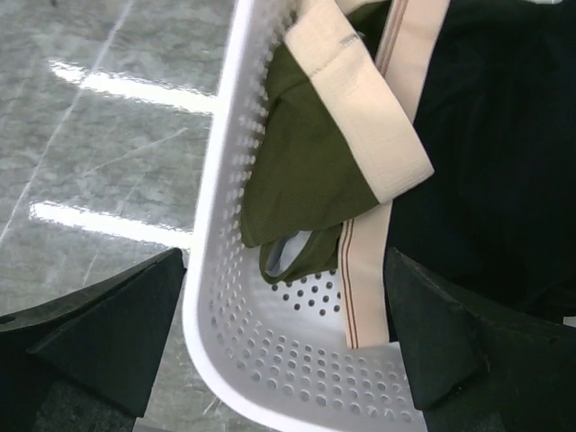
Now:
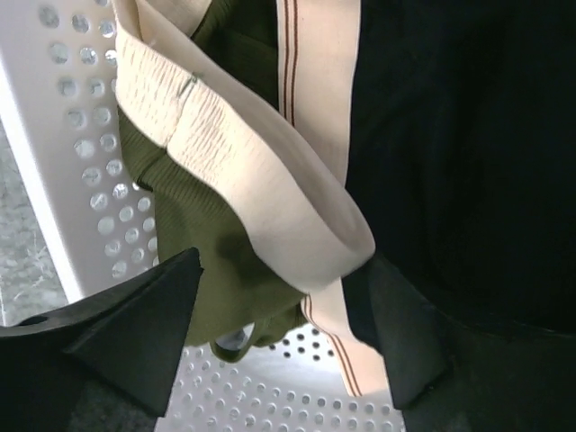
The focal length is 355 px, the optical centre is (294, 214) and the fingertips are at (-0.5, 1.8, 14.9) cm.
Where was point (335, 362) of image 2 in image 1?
[338, 316]
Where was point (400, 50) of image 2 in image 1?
[457, 66]
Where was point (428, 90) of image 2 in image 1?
[472, 89]
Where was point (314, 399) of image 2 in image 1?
[309, 348]
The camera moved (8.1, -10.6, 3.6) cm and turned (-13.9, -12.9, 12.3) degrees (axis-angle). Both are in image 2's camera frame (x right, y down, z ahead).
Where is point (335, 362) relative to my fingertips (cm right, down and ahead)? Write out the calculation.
Match in image 1: (338, 316)
Lens distortion: small
With the camera's turn undone = (338, 316) rotated by (13.9, 12.9, -12.3) degrees = (432, 210)
Disparity in y = 210 - 362 = -152 px
Pixels from centre = 210 - 214 = -4 px
Depth = (focal length * move down - pixels from centre * move ahead) / disparity = (355 * (-10.6) - (-4) * 3.6) / (-152) = (-3763 - (-14.4)) / (-152) = -3748.6 / (-152) = 24.7 cm
Right of the camera = (x - centre x) * depth / focal length = (335 - 294) * 24.7 / 355 = 2.9 cm
Down from the camera = (y - centre y) * depth / focal length = (362 - 214) * 24.7 / 355 = 10.3 cm
From the fingertips = (right, down, depth) - fingertips = (2.9, 10.3, 24.7) - (-0.5, 1.8, 14.9) = (3.4, 8.5, 9.8) cm
Would closing now pinch that exact spot? no
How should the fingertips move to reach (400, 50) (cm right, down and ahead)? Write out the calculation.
Match in image 1: (457, 66)
Lens distortion: small
With the camera's turn undone = (457, 66) rotated by (13.9, 12.9, -12.3) degrees = (548, -138)
Disparity in y = -138 - 50 = -188 px
Pixels from centre = -138 - 214 = -352 px
Depth = (focal length * move down - pixels from centre * move ahead) / disparity = (355 * (-10.6) - (-352) * 3.6) / (-188) = (-3763 - (-1267.2)) / (-188) = -2495.8 / (-188) = 13.3 cm
Right of the camera = (x - centre x) * depth / focal length = (400 - 294) * 13.3 / 355 = 4.0 cm
Down from the camera = (y - centre y) * depth / focal length = (50 - 214) * 13.3 / 355 = -6.1 cm
From the fingertips = (right, down, depth) - fingertips = (4.0, -6.1, 13.3) - (-0.5, 1.8, 14.9) = (4.5, -7.9, -1.6) cm
Would closing now pinch that exact spot? no
